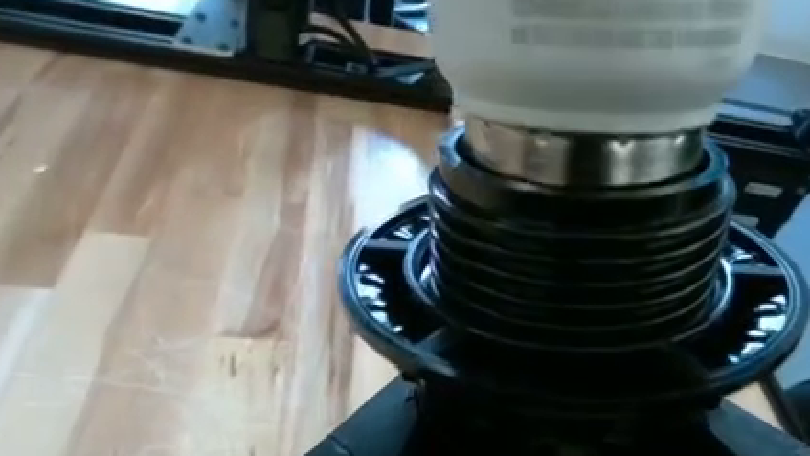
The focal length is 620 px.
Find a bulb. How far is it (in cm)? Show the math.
Position in the image: (594, 29)
Edge pixels: (431, 36), (757, 36)
Size in pixels = 757 − 431 = 326 px
Physical size ≈ 3.7 cm
Depth = focal length × physical size / size in pixels = 620 × 3.7 / 326 = 7.0 cm
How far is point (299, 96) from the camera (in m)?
0.591
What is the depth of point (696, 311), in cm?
8.0
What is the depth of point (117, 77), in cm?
53.2
